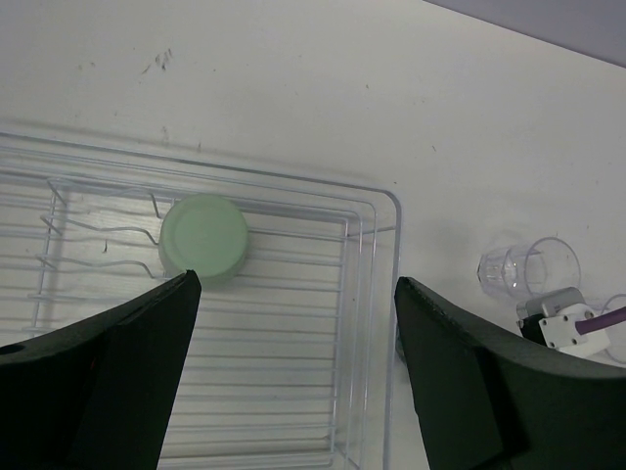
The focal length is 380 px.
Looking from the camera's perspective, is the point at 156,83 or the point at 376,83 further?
the point at 376,83

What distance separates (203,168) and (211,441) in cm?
29.3

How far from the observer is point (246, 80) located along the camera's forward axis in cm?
44.7

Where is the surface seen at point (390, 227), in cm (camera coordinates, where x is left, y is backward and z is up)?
(-9.9, -48.1, 1.2)

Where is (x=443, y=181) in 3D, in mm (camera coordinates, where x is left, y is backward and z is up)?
(-176, -509, 74)

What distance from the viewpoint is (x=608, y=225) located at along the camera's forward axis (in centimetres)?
58.5

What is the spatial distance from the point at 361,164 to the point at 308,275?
15.3cm

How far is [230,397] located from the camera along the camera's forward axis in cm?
41.1

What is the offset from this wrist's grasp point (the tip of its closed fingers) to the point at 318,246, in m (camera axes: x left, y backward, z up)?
(-0.014, -0.304, 0.007)

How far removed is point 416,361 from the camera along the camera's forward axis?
122mm

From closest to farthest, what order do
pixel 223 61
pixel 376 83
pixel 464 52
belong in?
pixel 223 61
pixel 376 83
pixel 464 52

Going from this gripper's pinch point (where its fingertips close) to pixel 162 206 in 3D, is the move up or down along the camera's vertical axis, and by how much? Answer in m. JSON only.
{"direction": "up", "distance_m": 0.051}

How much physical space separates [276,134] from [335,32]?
16.0 centimetres

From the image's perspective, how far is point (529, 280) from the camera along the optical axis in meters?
0.534

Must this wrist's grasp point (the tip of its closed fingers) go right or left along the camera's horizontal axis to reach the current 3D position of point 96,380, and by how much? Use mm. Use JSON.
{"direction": "left", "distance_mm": 40}

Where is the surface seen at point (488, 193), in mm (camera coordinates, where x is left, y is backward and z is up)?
(-245, -528, 61)

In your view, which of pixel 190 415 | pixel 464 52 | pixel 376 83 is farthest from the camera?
pixel 464 52

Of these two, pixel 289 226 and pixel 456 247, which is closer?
pixel 289 226

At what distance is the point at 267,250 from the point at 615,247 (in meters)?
0.541

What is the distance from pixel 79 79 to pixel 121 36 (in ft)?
0.217

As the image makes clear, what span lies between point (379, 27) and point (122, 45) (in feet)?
1.034

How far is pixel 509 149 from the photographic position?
0.544 m

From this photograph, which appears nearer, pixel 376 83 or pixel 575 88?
pixel 376 83

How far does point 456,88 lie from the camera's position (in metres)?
0.528

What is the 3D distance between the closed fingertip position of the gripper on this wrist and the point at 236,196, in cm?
30.0

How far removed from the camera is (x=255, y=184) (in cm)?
43.8

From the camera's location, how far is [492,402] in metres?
0.072
